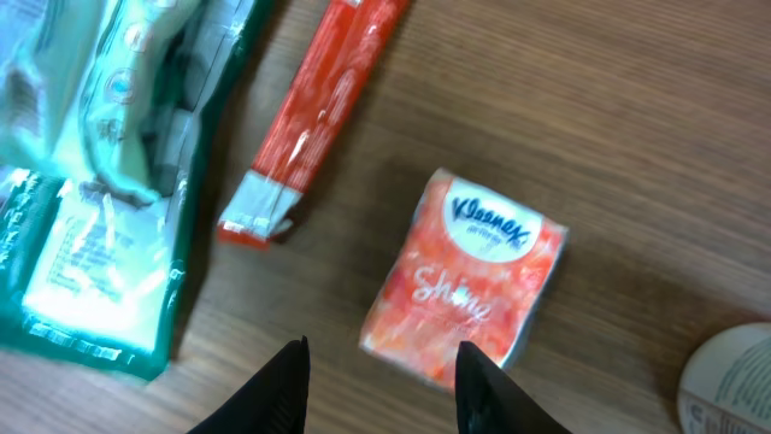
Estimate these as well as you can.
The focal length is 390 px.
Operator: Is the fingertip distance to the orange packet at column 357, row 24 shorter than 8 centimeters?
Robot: no
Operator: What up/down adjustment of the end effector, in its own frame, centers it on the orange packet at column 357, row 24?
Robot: up: 7.6 centimeters
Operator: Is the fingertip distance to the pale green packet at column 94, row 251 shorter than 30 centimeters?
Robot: yes
